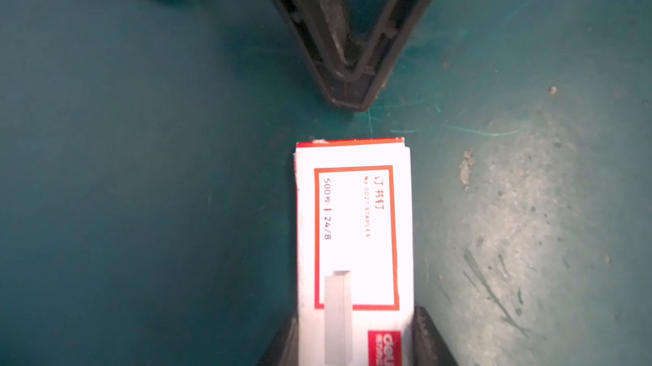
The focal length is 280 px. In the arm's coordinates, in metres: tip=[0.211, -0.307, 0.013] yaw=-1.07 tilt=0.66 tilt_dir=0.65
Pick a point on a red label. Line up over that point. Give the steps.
Red label: at (384, 341)
Spot straight below the gripper: (351, 318)
Error right in the image ≈ 0.011 m
Error up in the image ≈ -0.004 m
Image right, in the arm's axes = (cos(yaw), sin(yaw)) = (cos(-1.07), sin(-1.07)) = (0.480, -0.877)
Image up, in the arm's axes = (-sin(yaw), cos(yaw)) = (0.877, 0.480)
Move = error right · image right + error up · image up = 0.011 · (0.480, -0.877) + (-0.004) · (0.877, 0.480) = (0.002, -0.012) m
Target = tip + move = (0.211, -0.307) + (0.002, -0.012) = (0.213, -0.319) m
Length of the move = √(0.002² + (-0.012)²) = 0.012 m
Lined up already (within 0.02 m)? 0.012 < 0.02, so yes
